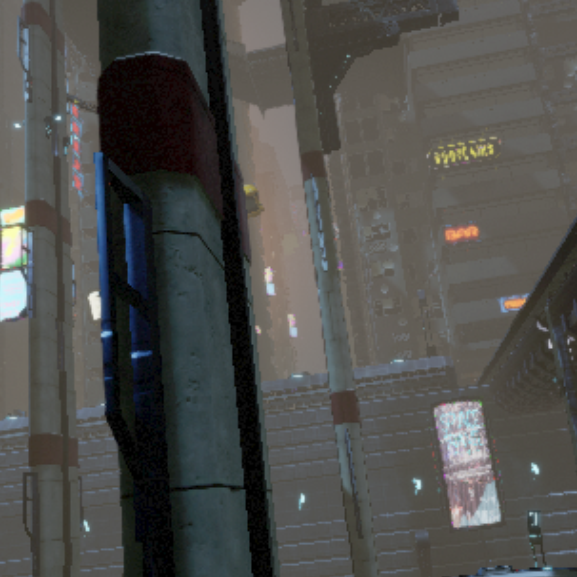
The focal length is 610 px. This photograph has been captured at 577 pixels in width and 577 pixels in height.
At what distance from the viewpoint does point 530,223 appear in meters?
44.0

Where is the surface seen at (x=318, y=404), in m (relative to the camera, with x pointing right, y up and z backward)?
(1.72, -6.51, -33.04)

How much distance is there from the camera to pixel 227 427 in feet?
16.0

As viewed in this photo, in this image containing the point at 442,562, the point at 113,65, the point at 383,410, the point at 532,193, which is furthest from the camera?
the point at 532,193

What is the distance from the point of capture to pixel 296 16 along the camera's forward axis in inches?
1000

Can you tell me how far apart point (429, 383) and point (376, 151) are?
23779 millimetres

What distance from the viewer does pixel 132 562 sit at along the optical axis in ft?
13.8

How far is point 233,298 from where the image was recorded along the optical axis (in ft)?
18.9

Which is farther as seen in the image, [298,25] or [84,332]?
[84,332]

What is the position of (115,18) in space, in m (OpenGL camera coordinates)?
(-1.48, 2.28, -5.78)

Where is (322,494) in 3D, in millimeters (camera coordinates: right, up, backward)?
(1838, -10983, -31098)

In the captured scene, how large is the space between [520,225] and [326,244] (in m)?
27.2

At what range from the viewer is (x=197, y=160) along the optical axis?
538 cm

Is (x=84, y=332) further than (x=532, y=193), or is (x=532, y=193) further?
(x=84, y=332)

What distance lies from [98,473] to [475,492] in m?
20.7

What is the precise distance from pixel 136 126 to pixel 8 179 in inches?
3064

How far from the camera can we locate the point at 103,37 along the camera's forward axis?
5874mm

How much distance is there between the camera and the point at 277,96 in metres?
50.2

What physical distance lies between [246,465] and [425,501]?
2763cm

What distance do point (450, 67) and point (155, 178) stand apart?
163 feet

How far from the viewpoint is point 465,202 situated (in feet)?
149

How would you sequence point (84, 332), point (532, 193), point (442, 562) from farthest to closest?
1. point (84, 332)
2. point (532, 193)
3. point (442, 562)

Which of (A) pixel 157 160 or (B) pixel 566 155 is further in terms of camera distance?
(B) pixel 566 155
